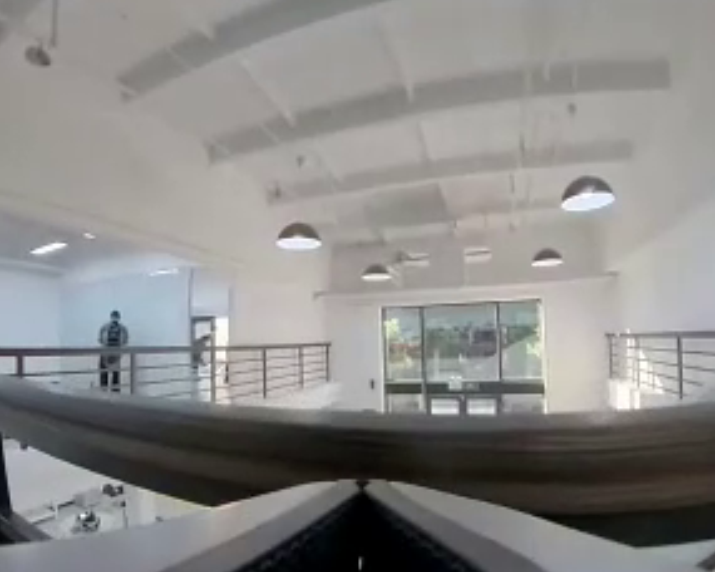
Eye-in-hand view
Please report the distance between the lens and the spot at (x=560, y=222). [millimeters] 5106 millimeters
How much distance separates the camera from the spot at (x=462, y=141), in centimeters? 358.0 centimeters
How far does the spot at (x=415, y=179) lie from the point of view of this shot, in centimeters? 402.6 centimeters
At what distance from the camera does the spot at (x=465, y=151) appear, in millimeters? 3754 millimeters
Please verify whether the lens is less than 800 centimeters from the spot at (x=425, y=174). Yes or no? Yes
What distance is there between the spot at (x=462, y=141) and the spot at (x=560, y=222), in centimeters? 248.6 centimeters
